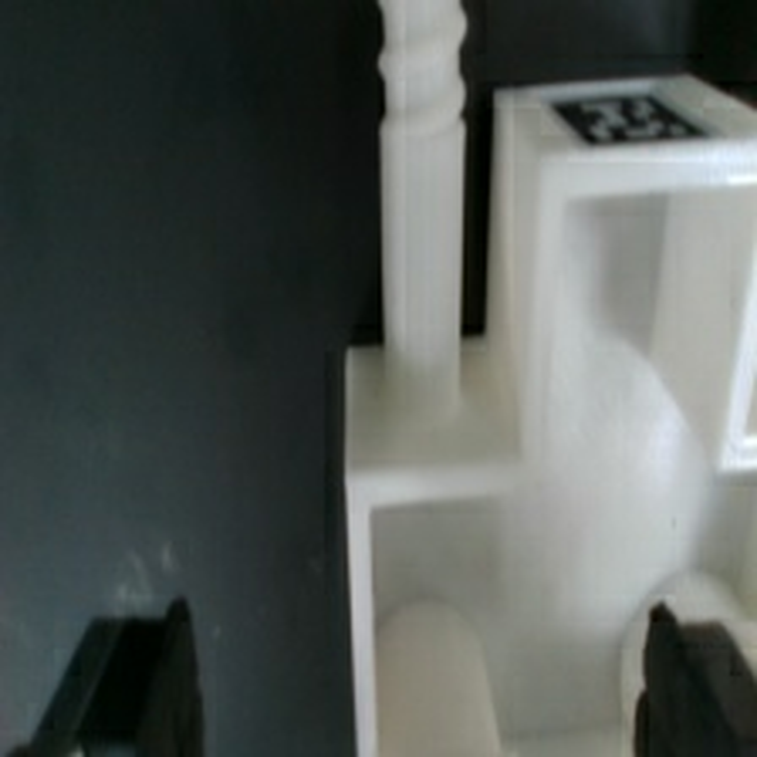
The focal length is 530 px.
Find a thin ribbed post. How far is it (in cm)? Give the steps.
Position in the image: (417, 170)
Endpoints: (383, 194), (461, 194)
Span in the image = 461 - 383 = 78 px
Real span ~ 1.3 cm
Distance = focal length * real span / span in the image = 530 * 1.3 / 78 = 8.8 cm
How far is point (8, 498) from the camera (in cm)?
12.3
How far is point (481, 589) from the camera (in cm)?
13.4
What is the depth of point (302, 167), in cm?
10.7
